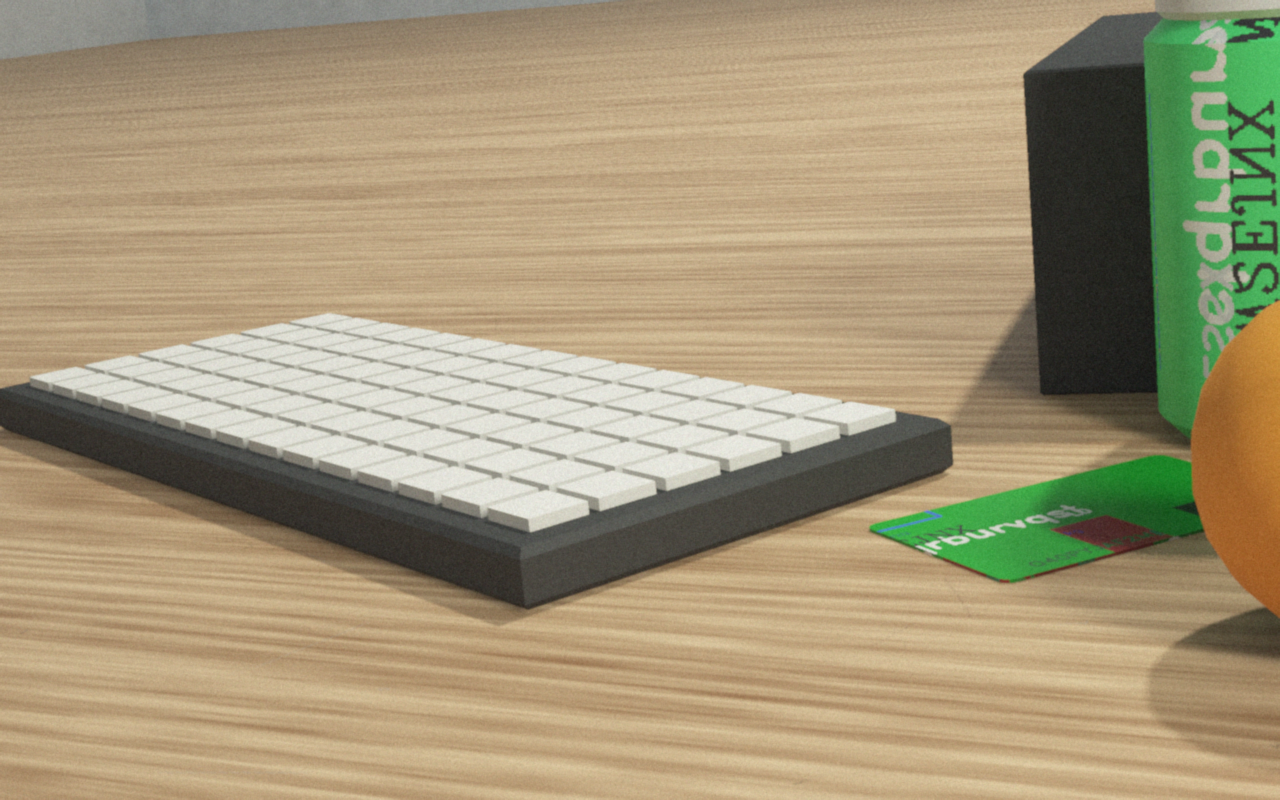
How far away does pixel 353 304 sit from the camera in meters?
0.846

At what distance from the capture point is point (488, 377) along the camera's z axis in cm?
59.2

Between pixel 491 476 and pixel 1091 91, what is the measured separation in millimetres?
200

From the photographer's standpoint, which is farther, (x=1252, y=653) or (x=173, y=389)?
(x=173, y=389)

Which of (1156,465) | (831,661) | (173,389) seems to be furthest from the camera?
(173,389)

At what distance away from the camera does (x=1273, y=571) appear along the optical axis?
0.353 metres

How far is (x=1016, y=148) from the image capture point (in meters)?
1.151

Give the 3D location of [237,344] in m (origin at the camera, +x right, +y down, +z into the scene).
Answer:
(-0.134, -0.018, 0.684)

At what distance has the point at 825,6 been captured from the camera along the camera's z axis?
317.9cm

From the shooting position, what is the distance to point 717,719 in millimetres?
365

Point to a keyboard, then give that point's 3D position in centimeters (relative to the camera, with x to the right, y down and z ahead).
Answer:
[475, 448], at (-4.1, 1.2, 50.9)

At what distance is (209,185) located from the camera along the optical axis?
4.537 ft

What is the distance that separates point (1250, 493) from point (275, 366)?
363 mm

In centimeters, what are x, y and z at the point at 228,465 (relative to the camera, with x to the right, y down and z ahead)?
(-10.7, 1.7, 53.6)

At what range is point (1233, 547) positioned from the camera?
14.19 inches

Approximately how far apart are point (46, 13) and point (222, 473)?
445.4cm

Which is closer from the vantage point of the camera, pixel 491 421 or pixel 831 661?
pixel 831 661

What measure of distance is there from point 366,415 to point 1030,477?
0.180 m
